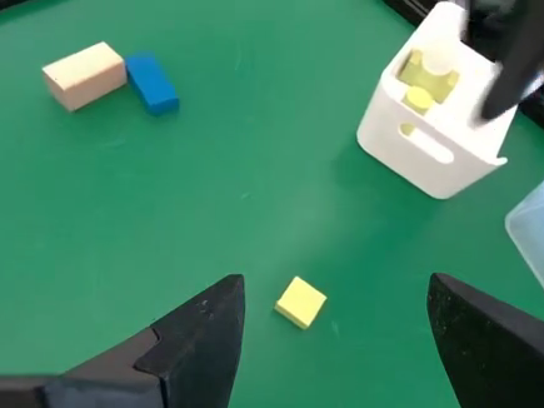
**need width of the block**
roughly 32 millimeters

